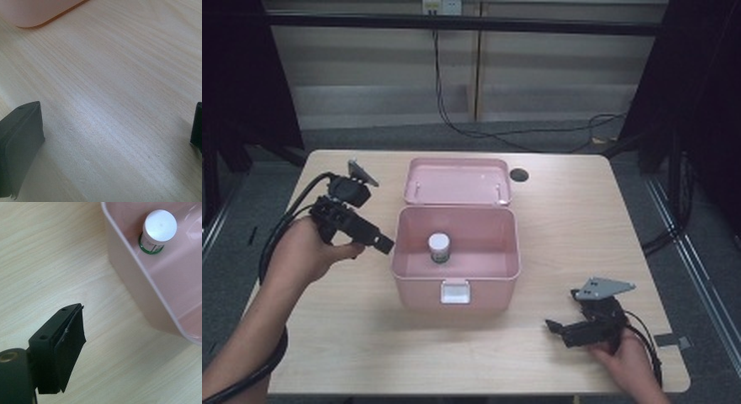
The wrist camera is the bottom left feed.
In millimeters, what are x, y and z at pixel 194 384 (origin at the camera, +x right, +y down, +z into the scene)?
(137, 121, 252)

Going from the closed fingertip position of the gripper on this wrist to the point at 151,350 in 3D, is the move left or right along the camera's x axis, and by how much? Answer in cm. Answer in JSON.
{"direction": "right", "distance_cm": 4.7}

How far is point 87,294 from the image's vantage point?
266 mm

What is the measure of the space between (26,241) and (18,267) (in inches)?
1.48

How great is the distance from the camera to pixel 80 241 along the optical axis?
271mm

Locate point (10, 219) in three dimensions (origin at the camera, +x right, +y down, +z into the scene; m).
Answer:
(-0.125, -0.118, 0.276)

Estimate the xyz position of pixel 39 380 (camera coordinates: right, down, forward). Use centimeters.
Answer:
(-2.2, 2.9, 7.1)

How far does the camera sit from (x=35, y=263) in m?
0.271

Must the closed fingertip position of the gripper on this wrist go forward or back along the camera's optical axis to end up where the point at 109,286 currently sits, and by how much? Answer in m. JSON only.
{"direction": "forward", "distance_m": 0.155}

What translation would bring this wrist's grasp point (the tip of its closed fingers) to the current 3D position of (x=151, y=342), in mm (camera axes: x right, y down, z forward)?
(47, 50, 149)

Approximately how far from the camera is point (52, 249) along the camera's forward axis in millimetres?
271

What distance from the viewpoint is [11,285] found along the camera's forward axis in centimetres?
27.0

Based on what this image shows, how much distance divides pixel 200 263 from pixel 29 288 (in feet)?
0.838

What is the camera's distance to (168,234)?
211 millimetres

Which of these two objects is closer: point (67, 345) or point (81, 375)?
point (67, 345)

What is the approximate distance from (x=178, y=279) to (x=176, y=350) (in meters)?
0.107

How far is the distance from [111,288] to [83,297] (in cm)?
4.3

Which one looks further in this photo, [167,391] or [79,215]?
[79,215]

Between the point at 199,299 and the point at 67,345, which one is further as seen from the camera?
the point at 199,299

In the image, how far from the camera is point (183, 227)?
0.268 meters

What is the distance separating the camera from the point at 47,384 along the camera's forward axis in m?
0.071

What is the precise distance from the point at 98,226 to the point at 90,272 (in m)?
0.069

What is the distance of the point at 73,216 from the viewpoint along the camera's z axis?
274mm

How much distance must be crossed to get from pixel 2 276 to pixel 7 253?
0.111 ft

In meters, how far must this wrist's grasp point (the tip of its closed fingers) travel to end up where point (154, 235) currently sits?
0.140
